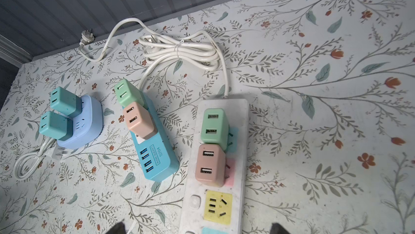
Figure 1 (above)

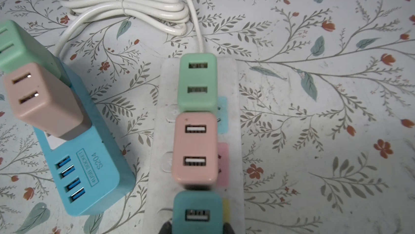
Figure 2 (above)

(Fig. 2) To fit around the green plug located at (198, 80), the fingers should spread 1 in.
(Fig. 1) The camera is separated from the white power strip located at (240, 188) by 8 in.
